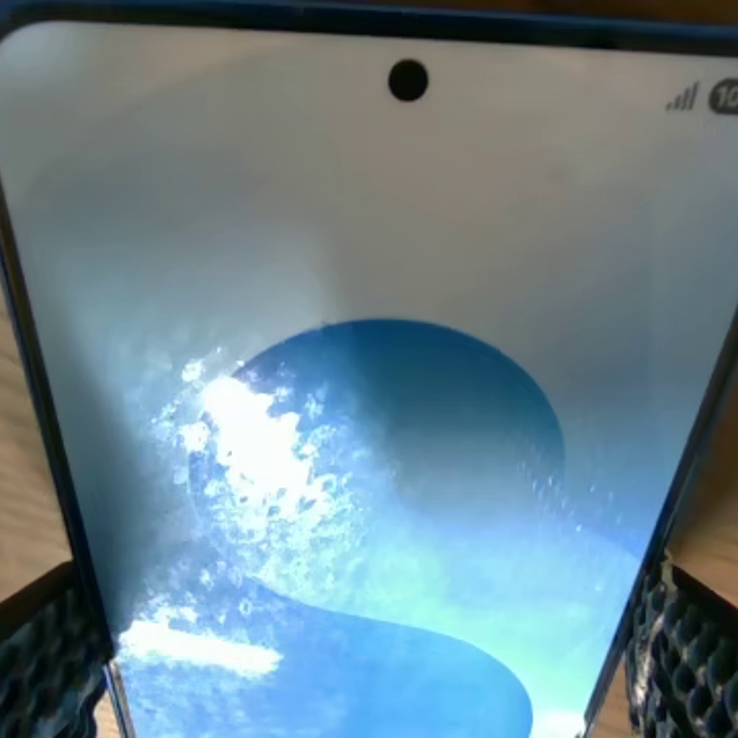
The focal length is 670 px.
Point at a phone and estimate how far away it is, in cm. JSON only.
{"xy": [390, 232], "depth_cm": 6.7}
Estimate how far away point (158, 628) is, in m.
0.093
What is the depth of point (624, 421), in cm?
7.9
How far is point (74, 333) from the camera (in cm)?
7.2
